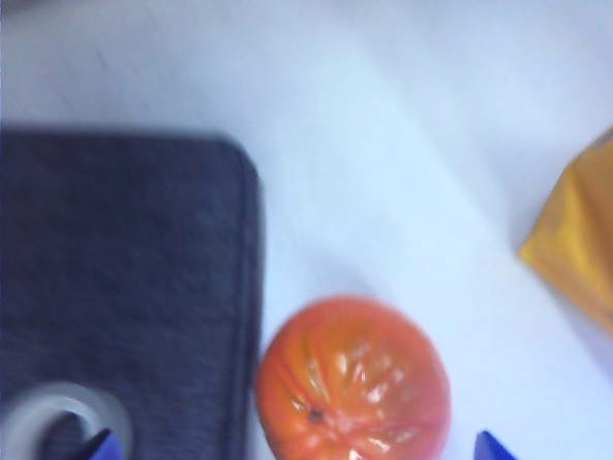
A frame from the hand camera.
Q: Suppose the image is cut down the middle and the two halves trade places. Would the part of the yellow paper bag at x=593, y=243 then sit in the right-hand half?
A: no
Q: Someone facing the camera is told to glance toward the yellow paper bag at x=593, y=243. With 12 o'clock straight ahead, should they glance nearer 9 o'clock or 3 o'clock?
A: 9 o'clock
